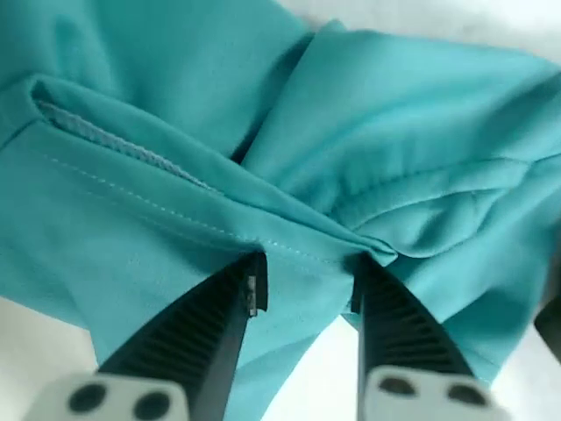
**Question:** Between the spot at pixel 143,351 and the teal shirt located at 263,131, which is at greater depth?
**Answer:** the teal shirt located at 263,131

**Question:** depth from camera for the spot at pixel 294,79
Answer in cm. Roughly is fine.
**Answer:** 11 centimeters

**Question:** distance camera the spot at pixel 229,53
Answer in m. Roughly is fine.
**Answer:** 0.11 meters

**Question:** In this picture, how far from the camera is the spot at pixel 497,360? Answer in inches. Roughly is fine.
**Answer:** 6 inches

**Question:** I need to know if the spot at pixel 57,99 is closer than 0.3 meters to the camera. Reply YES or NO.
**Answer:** YES

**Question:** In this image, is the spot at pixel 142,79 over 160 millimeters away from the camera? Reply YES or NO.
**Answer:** NO

